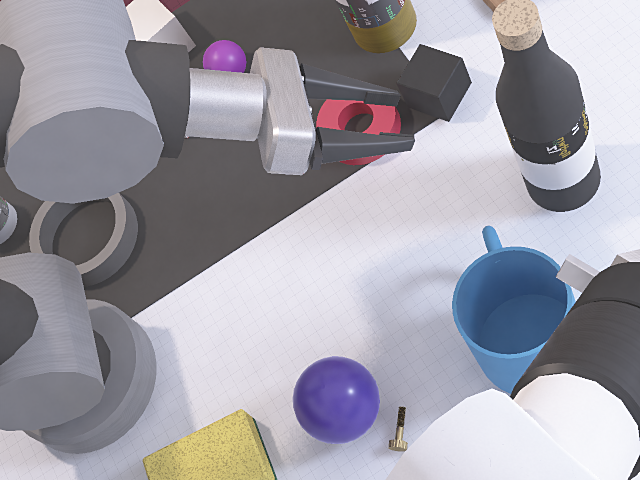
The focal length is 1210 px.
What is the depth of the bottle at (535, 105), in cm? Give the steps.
True size ~ 5.8 cm
Endpoints: (500, 114), (581, 95)
Apparent size = sqrt((581 - 500)**2 + (114 - 95)**2) = 83 px
Depth = focal length * true size / apparent size = 1210 * 5.8 / 83 = 84.6 cm
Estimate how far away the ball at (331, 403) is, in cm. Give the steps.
True size ~ 6.4 cm
Endpoints: (305, 430), (366, 369)
Apparent size = sqrt((366 - 305)**2 + (430 - 369)**2) = 86 px
Depth = focal length * true size / apparent size = 1210 * 6.4 / 86 = 90.0 cm
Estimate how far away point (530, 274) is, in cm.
90.4
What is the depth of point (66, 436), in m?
0.979
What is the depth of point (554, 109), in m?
0.838
